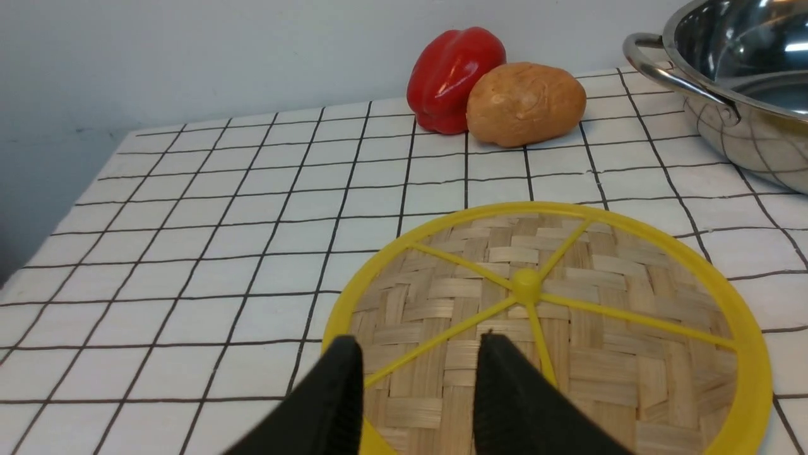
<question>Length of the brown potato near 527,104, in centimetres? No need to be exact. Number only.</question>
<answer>9</answer>
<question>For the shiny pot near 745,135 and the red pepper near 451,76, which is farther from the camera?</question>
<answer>red pepper</answer>
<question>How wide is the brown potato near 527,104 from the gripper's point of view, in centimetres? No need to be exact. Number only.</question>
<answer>6</answer>
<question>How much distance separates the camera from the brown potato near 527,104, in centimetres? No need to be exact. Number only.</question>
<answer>42</answer>
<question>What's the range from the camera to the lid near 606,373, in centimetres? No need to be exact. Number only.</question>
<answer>25</answer>
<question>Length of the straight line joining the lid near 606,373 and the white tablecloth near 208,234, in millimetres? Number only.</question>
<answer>297</answer>
